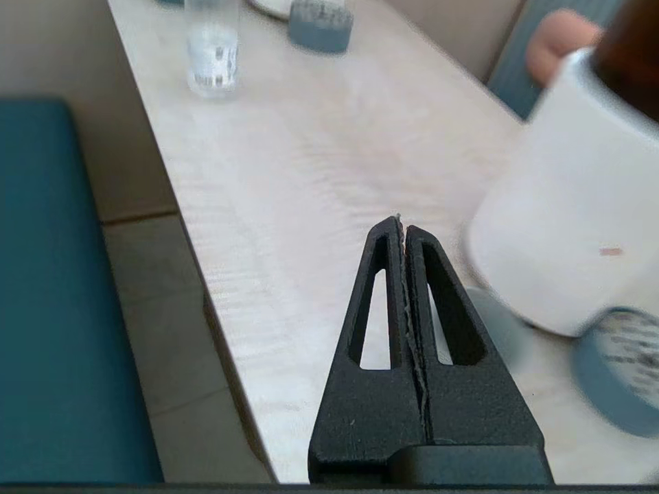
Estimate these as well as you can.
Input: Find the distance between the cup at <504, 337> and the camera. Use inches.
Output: 18.5 in.
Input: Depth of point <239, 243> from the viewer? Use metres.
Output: 0.499 m.
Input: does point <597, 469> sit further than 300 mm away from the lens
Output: Yes.
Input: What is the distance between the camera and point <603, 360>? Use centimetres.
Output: 42.1 cm.
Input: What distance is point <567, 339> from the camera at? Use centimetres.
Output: 49.1 cm.
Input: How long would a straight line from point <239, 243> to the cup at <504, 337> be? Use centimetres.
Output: 30.6 cm.
